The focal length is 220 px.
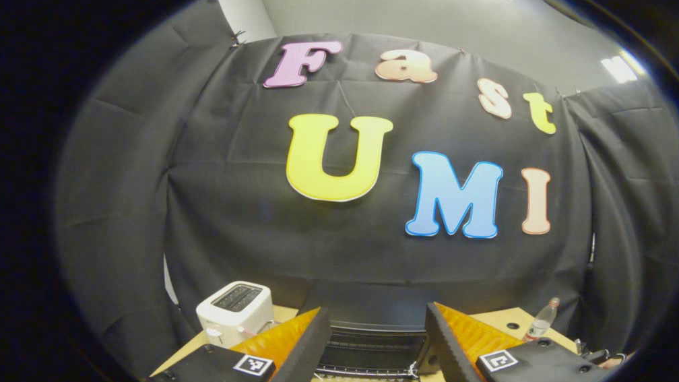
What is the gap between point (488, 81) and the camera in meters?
0.653

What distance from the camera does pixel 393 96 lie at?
69.3 centimetres

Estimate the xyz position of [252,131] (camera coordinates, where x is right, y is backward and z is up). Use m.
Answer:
(-0.327, -0.727, 0.255)

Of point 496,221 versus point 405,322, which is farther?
point 496,221

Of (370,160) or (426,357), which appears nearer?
(426,357)

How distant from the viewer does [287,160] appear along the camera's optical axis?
0.697 metres

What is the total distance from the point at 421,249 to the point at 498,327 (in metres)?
0.463

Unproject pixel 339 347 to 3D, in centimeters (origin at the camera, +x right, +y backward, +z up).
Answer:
(-1.9, -41.5, -45.2)

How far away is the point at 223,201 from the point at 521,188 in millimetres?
1115

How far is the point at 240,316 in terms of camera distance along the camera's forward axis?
354 mm

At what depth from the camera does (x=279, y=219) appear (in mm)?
685

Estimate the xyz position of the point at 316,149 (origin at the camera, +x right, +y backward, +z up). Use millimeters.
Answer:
(-76, -693, 155)

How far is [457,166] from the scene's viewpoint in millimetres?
648

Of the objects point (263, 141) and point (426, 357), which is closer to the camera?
point (426, 357)

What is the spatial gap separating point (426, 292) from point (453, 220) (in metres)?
0.292

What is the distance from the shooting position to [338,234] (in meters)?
0.666

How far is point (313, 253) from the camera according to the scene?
66.9 centimetres

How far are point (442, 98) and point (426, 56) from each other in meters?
0.267

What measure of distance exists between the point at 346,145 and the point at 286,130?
22.0cm

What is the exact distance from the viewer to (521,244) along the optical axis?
589mm

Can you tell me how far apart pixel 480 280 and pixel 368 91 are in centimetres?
89.2
